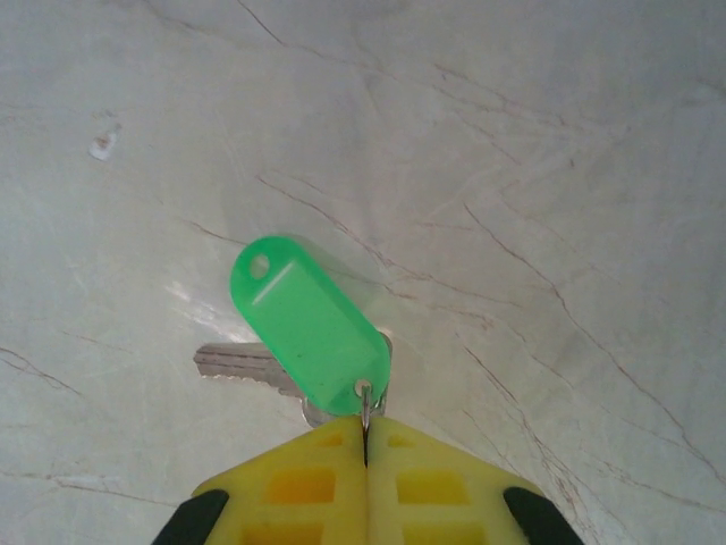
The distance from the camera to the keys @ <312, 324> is 10.2 cm.
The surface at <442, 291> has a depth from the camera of 10.5 cm.
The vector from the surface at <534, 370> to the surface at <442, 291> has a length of 2.8 cm.
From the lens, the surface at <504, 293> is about 10.3 cm away.
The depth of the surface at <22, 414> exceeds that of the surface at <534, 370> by 3.1 cm.
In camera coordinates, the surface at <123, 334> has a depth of 12.4 cm.
